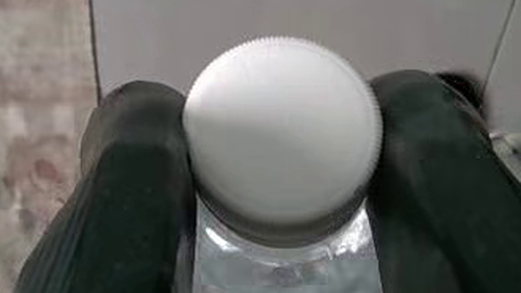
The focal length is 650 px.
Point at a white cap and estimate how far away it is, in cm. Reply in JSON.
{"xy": [281, 114], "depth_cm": 8.3}
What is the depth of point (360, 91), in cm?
8.3
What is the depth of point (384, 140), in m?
0.082
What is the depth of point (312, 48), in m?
0.086
